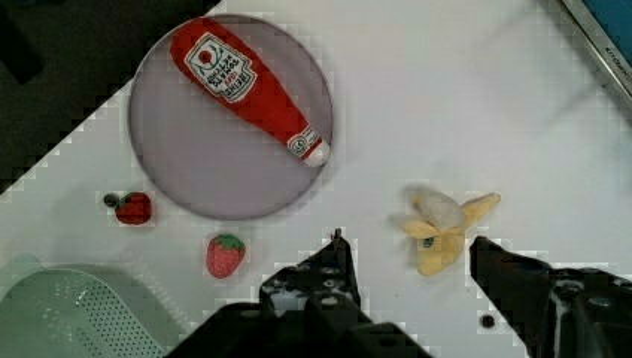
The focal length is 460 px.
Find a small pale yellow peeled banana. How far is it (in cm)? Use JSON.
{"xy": [441, 227], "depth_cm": 56.8}
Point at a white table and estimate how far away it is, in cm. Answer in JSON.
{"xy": [476, 90], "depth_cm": 59.4}
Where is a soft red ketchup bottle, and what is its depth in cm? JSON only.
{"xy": [246, 85], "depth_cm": 52.5}
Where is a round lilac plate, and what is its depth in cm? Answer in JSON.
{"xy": [187, 163], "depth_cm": 58.2}
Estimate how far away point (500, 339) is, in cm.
59.3
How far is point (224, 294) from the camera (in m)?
0.58
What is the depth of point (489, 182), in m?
0.60
